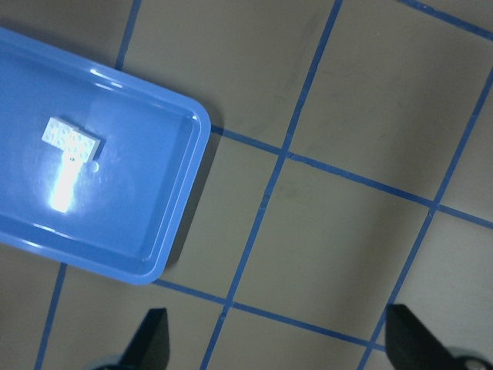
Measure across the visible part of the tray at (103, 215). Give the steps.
Actual size ≈ 27.0 cm
Edge pixels: (45, 256), (109, 68)
Apparent size = √((109 - 45)² + (256 - 68)²) = 199 px
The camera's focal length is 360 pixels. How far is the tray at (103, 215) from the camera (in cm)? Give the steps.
Depth = focal length · actual size / apparent size = 360 · 27.0 / 199 = 48.8 cm
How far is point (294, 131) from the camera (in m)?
0.50
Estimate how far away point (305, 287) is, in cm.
53.5
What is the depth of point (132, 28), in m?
0.48
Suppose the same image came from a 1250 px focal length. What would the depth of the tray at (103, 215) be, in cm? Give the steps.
Depth = focal length · actual size / apparent size = 1250 · 27.0 / 199 = 169.6 cm
